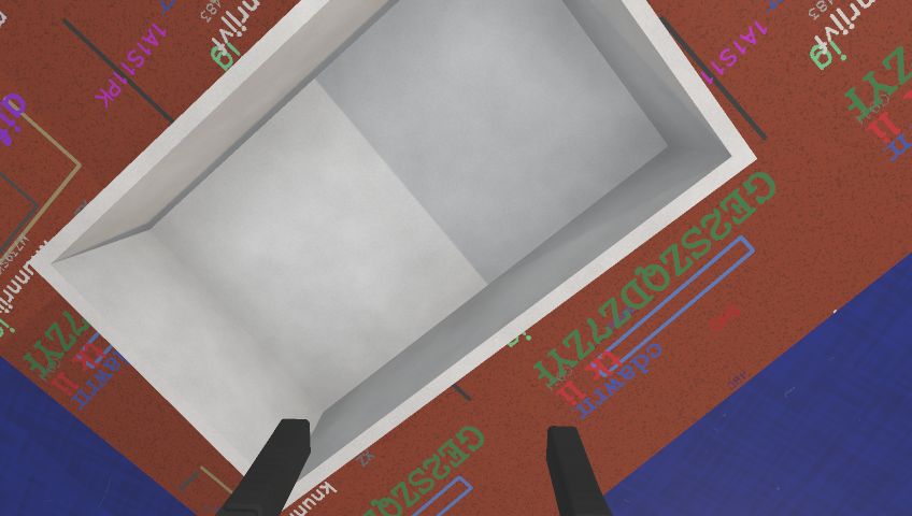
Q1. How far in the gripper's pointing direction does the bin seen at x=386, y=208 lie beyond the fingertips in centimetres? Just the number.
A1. 15.9

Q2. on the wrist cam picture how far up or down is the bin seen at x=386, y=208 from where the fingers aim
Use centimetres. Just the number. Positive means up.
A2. 3.1

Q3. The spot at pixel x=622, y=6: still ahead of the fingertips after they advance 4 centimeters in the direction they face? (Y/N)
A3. Y

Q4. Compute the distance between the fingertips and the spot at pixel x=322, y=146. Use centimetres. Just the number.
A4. 18.0

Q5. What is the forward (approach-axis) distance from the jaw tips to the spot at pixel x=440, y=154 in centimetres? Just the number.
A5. 15.8

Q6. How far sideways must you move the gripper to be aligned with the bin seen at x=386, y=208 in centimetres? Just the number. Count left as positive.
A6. 3.0

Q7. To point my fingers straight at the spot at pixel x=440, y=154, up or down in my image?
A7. up

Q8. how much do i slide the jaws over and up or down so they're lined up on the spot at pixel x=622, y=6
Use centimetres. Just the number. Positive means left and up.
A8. -5.9, 10.7

